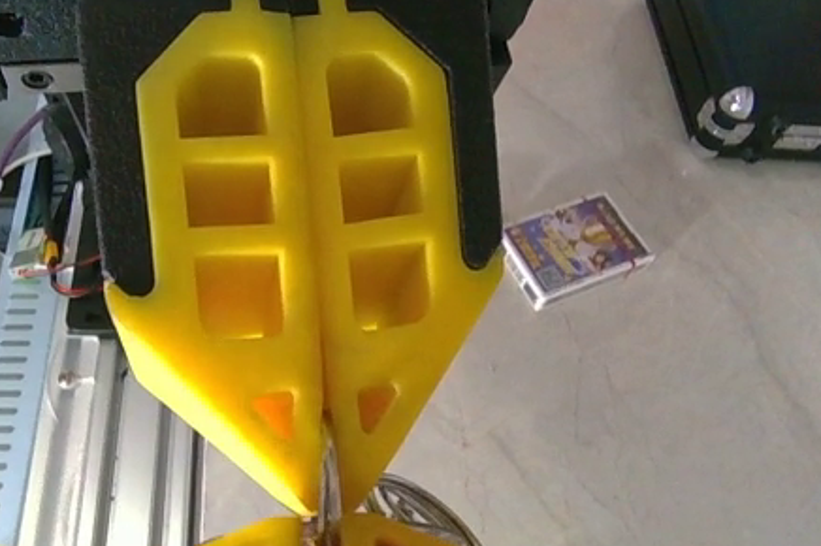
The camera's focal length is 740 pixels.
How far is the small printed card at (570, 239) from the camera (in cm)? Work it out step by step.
Physical size ≈ 5.9 cm
Endpoints: (558, 208), (590, 287)
Size in pixels = sqrt((590 - 558)^2 + (287 - 208)^2) = 85 px
Distance from the camera = focal length * physical size / size in pixels = 740 * 5.9 / 85 = 51.4 cm
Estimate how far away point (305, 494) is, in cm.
9.1
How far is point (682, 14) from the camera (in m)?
0.567
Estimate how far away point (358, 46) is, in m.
0.095
